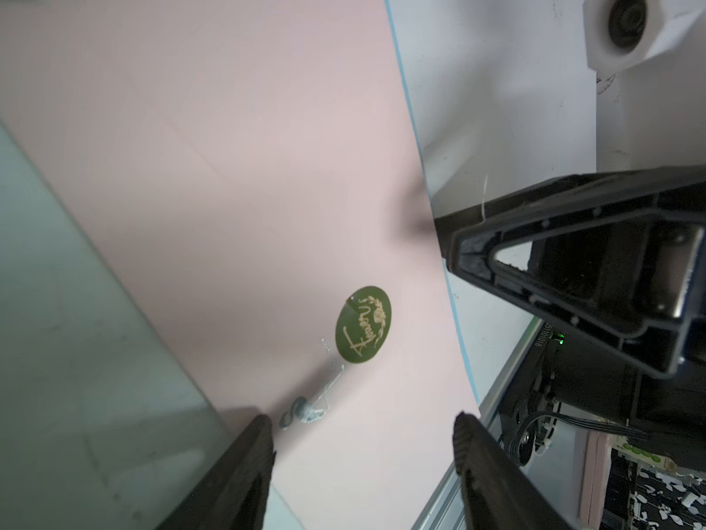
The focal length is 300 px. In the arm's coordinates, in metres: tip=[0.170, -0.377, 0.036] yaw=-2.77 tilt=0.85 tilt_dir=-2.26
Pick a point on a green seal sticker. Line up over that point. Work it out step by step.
Green seal sticker: at (363, 324)
Spot straight below the gripper: (324, 398)
Offset right in the image ≈ 0.019 m
Offset up in the image ≈ 0.022 m
Image right, in the arm's axes = (cos(yaw), sin(yaw)) = (cos(-2.77), sin(-2.77)) = (-0.932, -0.363)
Image up, in the arm's axes = (-sin(yaw), cos(yaw)) = (0.363, -0.932)
Move = offset right · image right + offset up · image up = 0.019 · (-0.932, -0.363) + 0.022 · (0.363, -0.932) = (-0.010, -0.027) m
New position = tip + move = (0.170, -0.377) + (-0.010, -0.027) = (0.160, -0.404) m
Length of the move = √((-0.010)² + (-0.027)²) = 0.029 m
Lined up to begin with (within 0.02 m)? 0.029 ≥ 0.02, so no
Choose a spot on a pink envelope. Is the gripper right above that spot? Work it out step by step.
Pink envelope: at (227, 183)
Spot straight below the gripper: (324, 398)
Offset right in the image ≈ -0.034 m
Offset up in the image ≈ 0.071 m
Image right, in the arm's axes = (cos(yaw), sin(yaw)) = (cos(-2.77), sin(-2.77)) = (-0.932, -0.363)
Image up, in the arm's axes = (-sin(yaw), cos(yaw)) = (0.363, -0.932)
Move = offset right · image right + offset up · image up = -0.034 · (-0.932, -0.363) + 0.071 · (0.363, -0.932) = (0.057, -0.054) m
New position = tip + move = (0.170, -0.377) + (0.057, -0.054) = (0.227, -0.431) m
Length of the move = √(0.057² + (-0.054)²) = 0.079 m
Lined up (within 0.02 m)? 0.079 ≥ 0.02, so no
